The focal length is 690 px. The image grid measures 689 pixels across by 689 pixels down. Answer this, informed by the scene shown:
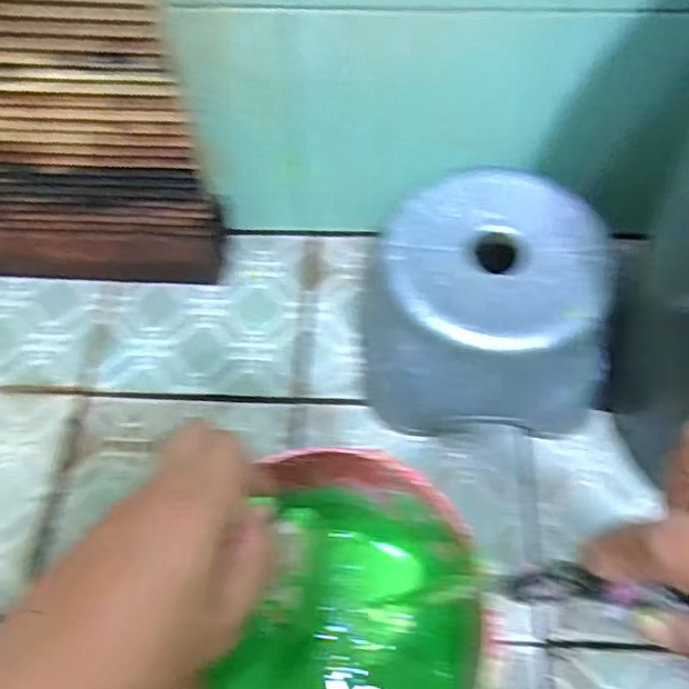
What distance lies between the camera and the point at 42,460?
2.028 feet

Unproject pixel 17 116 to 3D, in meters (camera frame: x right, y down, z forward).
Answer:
(-0.270, -0.188, 0.570)

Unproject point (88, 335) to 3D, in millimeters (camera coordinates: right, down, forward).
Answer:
(-254, -9, 686)

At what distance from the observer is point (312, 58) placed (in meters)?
0.58

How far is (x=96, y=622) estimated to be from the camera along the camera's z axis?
23.5cm

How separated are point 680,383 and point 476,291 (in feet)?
0.59

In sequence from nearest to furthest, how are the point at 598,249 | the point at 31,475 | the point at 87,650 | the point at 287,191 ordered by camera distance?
the point at 87,650, the point at 598,249, the point at 31,475, the point at 287,191

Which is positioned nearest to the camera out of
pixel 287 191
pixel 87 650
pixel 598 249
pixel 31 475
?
pixel 87 650

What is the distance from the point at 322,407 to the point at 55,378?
0.841ft

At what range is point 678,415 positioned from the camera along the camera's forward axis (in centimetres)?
56.1

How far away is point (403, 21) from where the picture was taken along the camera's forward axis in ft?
1.81

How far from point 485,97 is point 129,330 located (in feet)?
1.32

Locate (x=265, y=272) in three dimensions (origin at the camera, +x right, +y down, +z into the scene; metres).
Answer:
(-0.082, -0.074, 0.717)

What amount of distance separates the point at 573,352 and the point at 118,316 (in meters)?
0.44

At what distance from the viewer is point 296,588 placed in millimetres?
402

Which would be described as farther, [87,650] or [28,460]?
[28,460]

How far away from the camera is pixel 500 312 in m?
0.54

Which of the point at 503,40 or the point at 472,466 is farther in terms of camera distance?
the point at 472,466

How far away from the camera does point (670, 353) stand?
21.71 inches

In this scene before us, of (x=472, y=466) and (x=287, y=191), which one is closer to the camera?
(x=472, y=466)

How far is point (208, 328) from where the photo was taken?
688 mm

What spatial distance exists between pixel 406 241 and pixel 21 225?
0.38 meters
